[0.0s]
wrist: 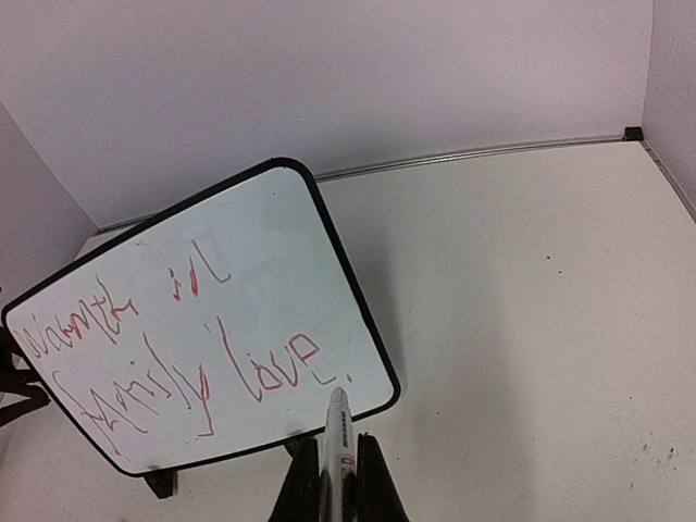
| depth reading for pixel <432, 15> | 15.5 inches |
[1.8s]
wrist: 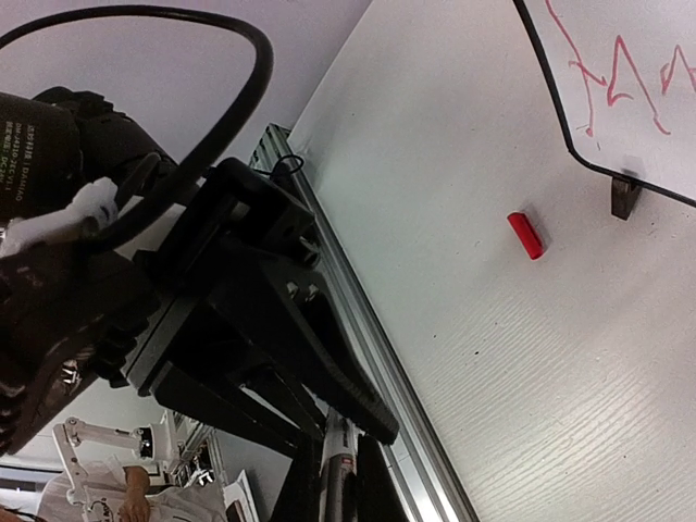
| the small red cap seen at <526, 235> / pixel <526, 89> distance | 5.5 inches |
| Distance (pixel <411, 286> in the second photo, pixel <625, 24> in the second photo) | 11.7 inches |
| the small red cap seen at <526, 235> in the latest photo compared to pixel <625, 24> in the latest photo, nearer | pixel <625, 24> in the latest photo |
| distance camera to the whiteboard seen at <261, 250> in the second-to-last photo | 8.8 inches |
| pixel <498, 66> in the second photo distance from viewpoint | 12.3 inches |
